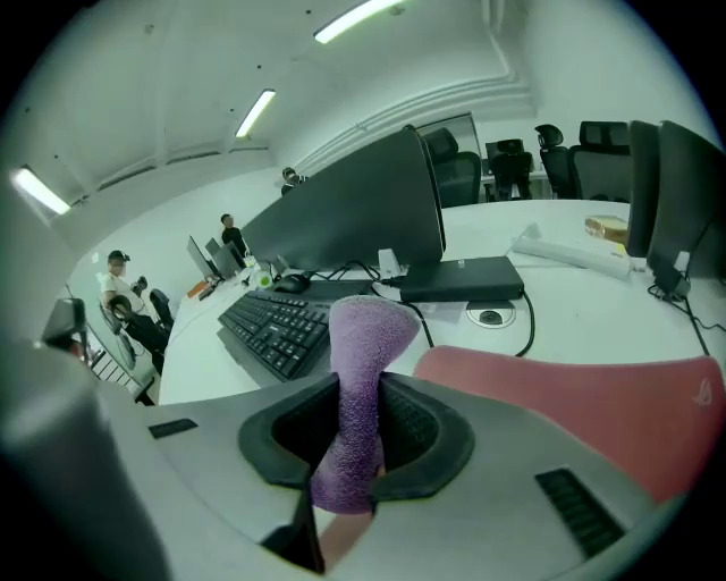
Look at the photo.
- Is the distance from the camera to pixel 227,191 greater than the distance to the cloth at 360,376?
- yes
- What's the z-distance of pixel 377,167 from the camera?
- I'd say 10.1in.
- Tell me the distance from the viewpoint to pixel 504,226.
- The camera is 15.2in from pixel 504,226.
- depth of pixel 217,204
- Maybe 109.7in.
- Of pixel 343,379 and pixel 310,293, which one is farther from the camera?
- I'd go with pixel 310,293.
